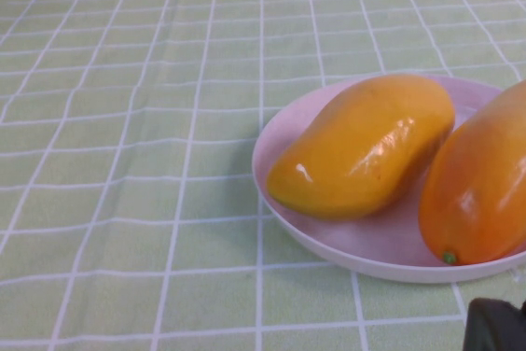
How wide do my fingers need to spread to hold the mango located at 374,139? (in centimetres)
about 6.2 cm
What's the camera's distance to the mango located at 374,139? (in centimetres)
about 27.7 cm
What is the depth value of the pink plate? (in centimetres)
about 29.0 cm
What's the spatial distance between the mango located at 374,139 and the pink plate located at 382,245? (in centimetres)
about 5.5 cm
